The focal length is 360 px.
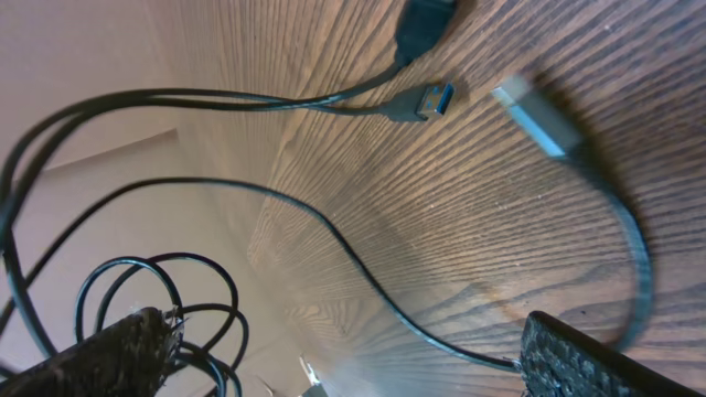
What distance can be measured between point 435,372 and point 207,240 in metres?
0.79

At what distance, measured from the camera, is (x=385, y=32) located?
160mm

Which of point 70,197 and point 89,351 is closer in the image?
point 89,351

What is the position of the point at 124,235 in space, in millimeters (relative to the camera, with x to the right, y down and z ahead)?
(-556, 95, 875)

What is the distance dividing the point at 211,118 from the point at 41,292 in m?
0.65

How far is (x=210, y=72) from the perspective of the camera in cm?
41.9

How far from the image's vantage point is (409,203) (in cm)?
20.7

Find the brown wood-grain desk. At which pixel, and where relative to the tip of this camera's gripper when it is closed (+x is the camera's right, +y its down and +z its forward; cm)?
(463, 210), offset (5.5, -2.8, 7.7)

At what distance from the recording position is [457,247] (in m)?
0.19

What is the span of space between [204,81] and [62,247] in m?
0.66

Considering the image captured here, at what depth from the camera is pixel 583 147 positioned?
0.11 metres

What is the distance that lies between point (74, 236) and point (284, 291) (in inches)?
21.47

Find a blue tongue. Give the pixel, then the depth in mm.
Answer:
(445, 99), 146 mm

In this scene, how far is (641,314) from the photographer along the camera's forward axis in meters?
0.12

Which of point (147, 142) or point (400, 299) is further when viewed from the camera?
point (147, 142)

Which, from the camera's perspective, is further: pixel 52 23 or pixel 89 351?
pixel 52 23

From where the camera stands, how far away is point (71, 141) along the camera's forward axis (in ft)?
2.46

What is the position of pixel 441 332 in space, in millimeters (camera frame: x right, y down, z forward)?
(64, 94, 247)

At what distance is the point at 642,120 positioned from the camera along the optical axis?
9.7cm
